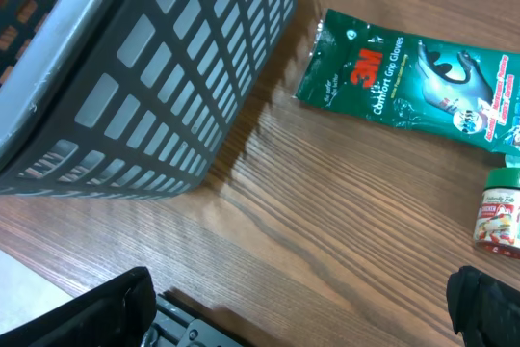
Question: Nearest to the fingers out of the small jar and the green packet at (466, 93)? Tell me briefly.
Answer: Nearer: the small jar

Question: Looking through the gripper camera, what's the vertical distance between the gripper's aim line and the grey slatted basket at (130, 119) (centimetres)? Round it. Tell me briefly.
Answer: A correction of 2 cm up.

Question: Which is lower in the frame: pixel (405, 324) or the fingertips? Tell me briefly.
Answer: Pixel (405, 324) is lower in the frame.

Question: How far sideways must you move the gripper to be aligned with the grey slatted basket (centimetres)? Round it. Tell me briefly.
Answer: I'd say 10 cm to the left.

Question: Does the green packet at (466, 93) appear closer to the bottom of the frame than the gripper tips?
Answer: No.

